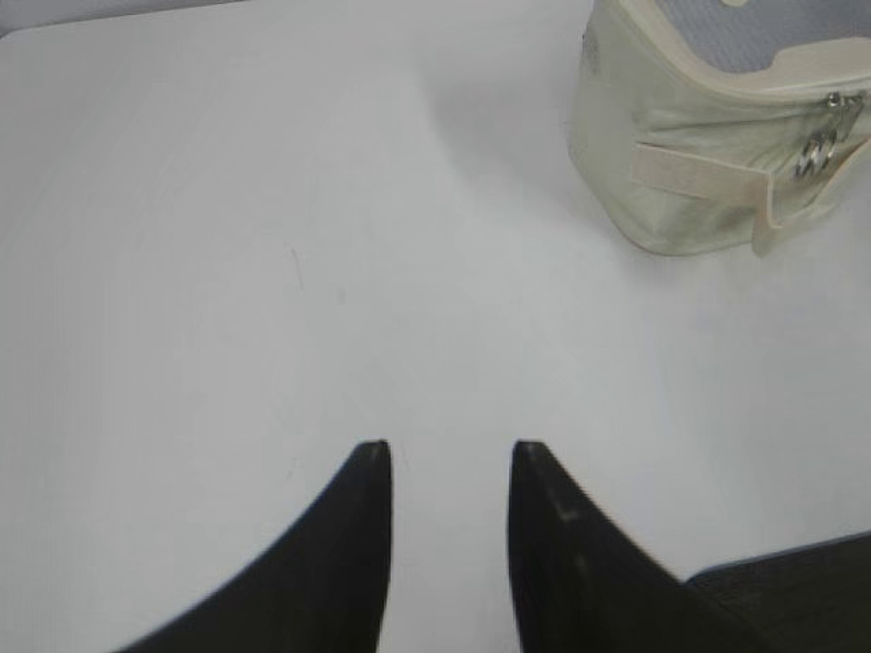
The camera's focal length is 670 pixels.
Question: Specify the displacement of the fingertips to the bag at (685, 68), resolved along the gripper's left-right, up-down and forward-back axes.
Answer: About 11.7 cm right, 6.5 cm up and 25.0 cm forward.

